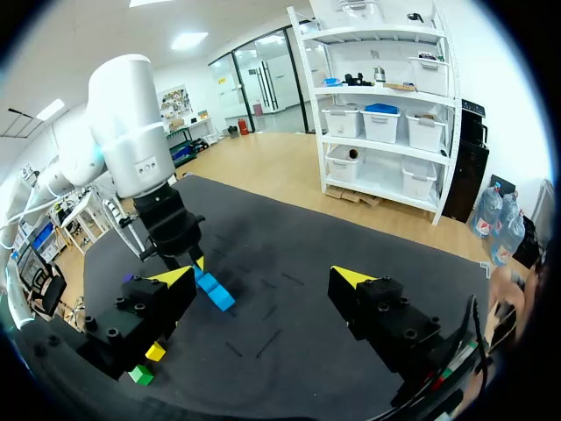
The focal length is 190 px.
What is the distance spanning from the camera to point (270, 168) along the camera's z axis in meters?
2.358

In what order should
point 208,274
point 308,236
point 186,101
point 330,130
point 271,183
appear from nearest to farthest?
point 208,274, point 308,236, point 330,130, point 271,183, point 186,101

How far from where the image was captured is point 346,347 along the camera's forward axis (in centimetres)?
18.7

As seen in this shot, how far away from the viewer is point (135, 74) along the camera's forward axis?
146mm

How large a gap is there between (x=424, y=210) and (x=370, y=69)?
128.9 centimetres

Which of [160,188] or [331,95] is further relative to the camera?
[331,95]

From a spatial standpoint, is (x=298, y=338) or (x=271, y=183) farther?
(x=271, y=183)

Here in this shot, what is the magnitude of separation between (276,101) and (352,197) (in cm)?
276.2

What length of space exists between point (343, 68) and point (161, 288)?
1.920m

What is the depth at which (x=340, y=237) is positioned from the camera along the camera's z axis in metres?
0.359

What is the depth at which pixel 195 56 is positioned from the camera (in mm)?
3170

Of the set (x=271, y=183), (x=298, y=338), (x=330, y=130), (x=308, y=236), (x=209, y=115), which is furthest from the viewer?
(x=209, y=115)

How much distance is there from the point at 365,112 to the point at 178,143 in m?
3.913

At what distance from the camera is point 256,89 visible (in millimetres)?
3374

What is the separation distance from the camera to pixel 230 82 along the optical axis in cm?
357.9

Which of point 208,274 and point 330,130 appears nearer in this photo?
point 208,274

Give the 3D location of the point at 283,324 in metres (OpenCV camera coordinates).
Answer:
(0.023, 0.186, 0.245)

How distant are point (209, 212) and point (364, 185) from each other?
4.178 feet

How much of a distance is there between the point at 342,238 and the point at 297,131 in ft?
11.269

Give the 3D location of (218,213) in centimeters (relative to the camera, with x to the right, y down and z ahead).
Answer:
(-14.7, 2.6, 53.3)

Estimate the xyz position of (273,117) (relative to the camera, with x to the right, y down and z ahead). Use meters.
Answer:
(0.089, -1.829, 3.618)

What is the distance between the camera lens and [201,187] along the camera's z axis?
2.339 ft

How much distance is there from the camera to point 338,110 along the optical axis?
1184 millimetres
